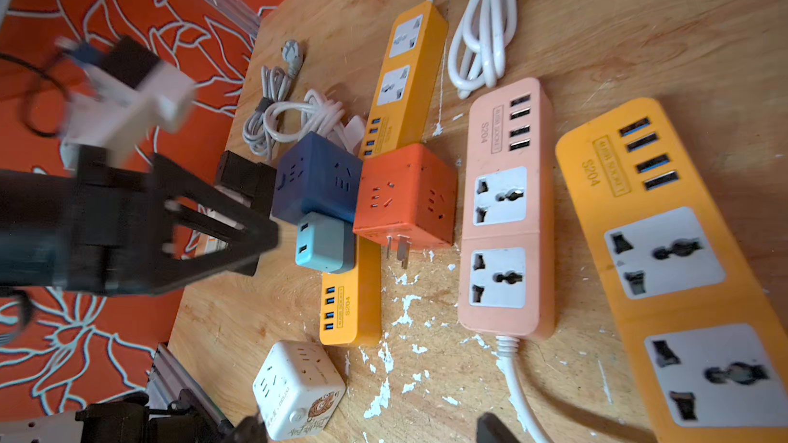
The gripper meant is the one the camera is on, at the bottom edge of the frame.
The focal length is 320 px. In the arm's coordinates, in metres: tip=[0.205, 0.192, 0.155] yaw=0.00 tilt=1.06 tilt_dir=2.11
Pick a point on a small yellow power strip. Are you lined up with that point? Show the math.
Small yellow power strip: pixel (738, 414)
Spot straight below the gripper: (522, 412)
Error right in the picture ≈ 0.083 m
Error up in the picture ≈ 0.004 m
Picture right, in the arm's axes = (cos(yaw), sin(yaw)) = (cos(0.00), sin(0.00)) = (1.000, 0.000)
Picture up, in the arm's axes = (-sin(yaw), cos(yaw)) = (0.000, 1.000)
Move = error right * picture right + error up * picture up = 0.083 * (1.000, 0.000) + 0.004 * (0.000, 1.000) = (0.083, 0.004) m
New position = tip + move = (0.205, 0.192) + (0.083, 0.004) = (0.288, 0.196) m
Length of the move = sqrt(0.083^2 + 0.004^2) = 0.083 m
Lined up (within 0.02 m)? 0.083 >= 0.02, so no
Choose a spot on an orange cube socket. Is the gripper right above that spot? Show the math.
Orange cube socket: pixel (408, 184)
Spot straight below the gripper: (522, 412)
Error right in the picture ≈ -0.041 m
Error up in the picture ≈ 0.136 m
Picture right, in the arm's axes = (cos(yaw), sin(yaw)) = (cos(0.00), sin(0.00)) = (1.000, 0.000)
Picture up, in the arm's axes = (-sin(yaw), cos(yaw)) = (0.000, 1.000)
Move = error right * picture right + error up * picture up = -0.041 * (1.000, 0.000) + 0.136 * (0.000, 1.000) = (-0.041, 0.136) m
New position = tip + move = (0.205, 0.192) + (-0.041, 0.136) = (0.164, 0.328) m
Length of the move = sqrt((-0.041)^2 + 0.136^2) = 0.142 m
Lined up (within 0.02 m)? 0.142 >= 0.02, so no
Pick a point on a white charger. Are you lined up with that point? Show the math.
White charger: pixel (299, 388)
Spot straight below the gripper: (522, 412)
Error right in the picture ≈ -0.161 m
Error up in the picture ≈ 0.011 m
Picture right, in the arm's axes = (cos(yaw), sin(yaw)) = (cos(0.00), sin(0.00)) = (1.000, 0.000)
Picture up, in the arm's axes = (-sin(yaw), cos(yaw)) = (0.000, 1.000)
Move = error right * picture right + error up * picture up = -0.161 * (1.000, 0.000) + 0.011 * (0.000, 1.000) = (-0.161, 0.011) m
New position = tip + move = (0.205, 0.192) + (-0.161, 0.011) = (0.044, 0.203) m
Length of the move = sqrt((-0.161)^2 + 0.011^2) = 0.161 m
Lined up (within 0.02 m)? 0.161 >= 0.02, so no
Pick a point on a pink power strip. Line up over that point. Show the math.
Pink power strip: pixel (508, 226)
Spot straight below the gripper: (522, 412)
Error right in the picture ≈ 0.012 m, ignoring height (the point only appears left of the landing spot because of the viewpoint)
Error up in the picture ≈ 0.099 m
Picture right, in the arm's axes = (cos(yaw), sin(yaw)) = (cos(0.00), sin(0.00)) = (1.000, 0.000)
Picture up, in the arm's axes = (-sin(yaw), cos(yaw)) = (0.000, 1.000)
Move = error right * picture right + error up * picture up = 0.012 * (1.000, 0.000) + 0.099 * (0.000, 1.000) = (0.012, 0.099) m
New position = tip + move = (0.205, 0.192) + (0.012, 0.099) = (0.217, 0.291) m
Length of the move = sqrt(0.012^2 + 0.099^2) = 0.100 m
Lined up before the move (within 0.02 m)? 0.100 >= 0.02, so no
